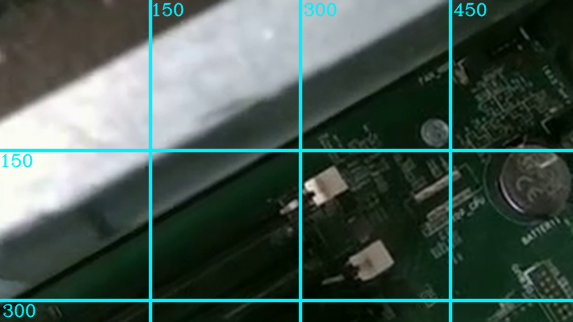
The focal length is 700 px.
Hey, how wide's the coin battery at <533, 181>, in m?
0.019 m
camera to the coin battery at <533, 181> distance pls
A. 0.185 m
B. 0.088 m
A
